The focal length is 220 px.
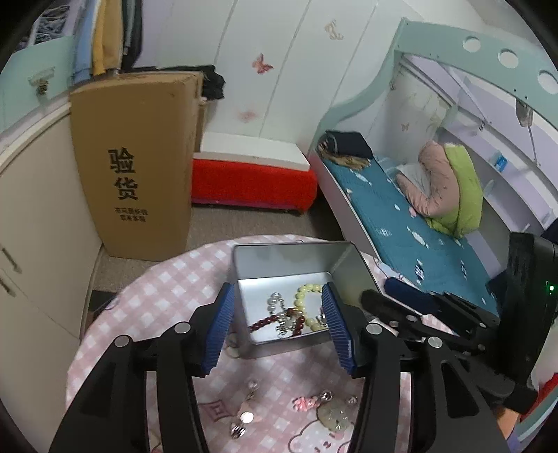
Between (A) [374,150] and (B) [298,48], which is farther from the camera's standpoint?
(A) [374,150]

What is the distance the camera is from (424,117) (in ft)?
4.432

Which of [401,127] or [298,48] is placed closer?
[298,48]

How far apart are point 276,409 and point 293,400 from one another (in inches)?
0.81

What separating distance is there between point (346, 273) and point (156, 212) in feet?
2.539

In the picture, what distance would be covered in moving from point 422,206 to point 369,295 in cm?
135.8

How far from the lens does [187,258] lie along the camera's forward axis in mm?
246

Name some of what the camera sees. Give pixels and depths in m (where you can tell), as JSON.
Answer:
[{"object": "pale jade pendant", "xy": [333, 414], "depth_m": 0.156}, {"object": "pale yellow bead bracelet", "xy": [307, 292]}, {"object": "pink charm", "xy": [307, 404], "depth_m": 0.163}, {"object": "silver tin", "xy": [289, 258], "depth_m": 0.234}, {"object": "pink checked table", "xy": [146, 299], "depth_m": 0.193}, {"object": "dark red bead bracelet", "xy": [268, 322]}]

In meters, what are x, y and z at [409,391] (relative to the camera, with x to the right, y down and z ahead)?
(0.170, 0.207, 0.188)

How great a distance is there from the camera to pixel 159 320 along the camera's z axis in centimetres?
18.5

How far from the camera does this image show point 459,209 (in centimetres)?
103.0

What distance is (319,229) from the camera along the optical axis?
4.858 feet

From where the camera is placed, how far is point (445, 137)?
1.389 m

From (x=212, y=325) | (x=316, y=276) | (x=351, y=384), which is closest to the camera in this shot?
(x=212, y=325)

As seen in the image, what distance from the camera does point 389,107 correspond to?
1.285m

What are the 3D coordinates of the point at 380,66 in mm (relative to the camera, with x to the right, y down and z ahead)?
(689, -1153, 1031)

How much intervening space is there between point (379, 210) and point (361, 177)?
0.318 meters

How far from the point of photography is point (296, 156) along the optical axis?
128.3 cm
